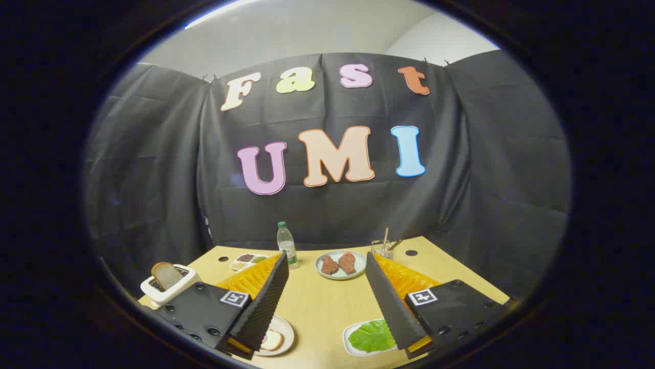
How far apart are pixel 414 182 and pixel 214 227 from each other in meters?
1.257

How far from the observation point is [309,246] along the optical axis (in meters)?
0.909

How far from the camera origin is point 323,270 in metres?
0.579

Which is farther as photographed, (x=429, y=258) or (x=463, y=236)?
(x=463, y=236)

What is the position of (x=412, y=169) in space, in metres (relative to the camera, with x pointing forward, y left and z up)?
(0.846, -0.440, 0.134)

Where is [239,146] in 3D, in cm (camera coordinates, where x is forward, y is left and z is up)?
(85.4, 54.8, 30.4)

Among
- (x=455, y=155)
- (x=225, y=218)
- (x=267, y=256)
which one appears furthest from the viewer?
(x=225, y=218)

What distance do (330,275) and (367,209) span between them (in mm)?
463

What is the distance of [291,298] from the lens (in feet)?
1.395

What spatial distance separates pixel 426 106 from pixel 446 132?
0.235 metres

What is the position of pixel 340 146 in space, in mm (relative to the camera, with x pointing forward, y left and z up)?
(847, -43, 264)

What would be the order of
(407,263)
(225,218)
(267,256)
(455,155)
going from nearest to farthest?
(407,263) → (267,256) → (455,155) → (225,218)

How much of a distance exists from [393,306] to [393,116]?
39.15 inches

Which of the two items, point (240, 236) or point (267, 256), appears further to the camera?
point (240, 236)

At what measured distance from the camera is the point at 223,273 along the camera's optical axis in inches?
20.35

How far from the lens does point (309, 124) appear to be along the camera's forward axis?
0.840m

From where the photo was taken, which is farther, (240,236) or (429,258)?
(240,236)

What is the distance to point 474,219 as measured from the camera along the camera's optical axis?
0.761 m

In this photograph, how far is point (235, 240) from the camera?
2.937 ft

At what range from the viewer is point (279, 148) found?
85.5 cm

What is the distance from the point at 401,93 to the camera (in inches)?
31.70

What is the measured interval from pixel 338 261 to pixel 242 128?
973 millimetres

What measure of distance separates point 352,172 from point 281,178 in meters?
0.380
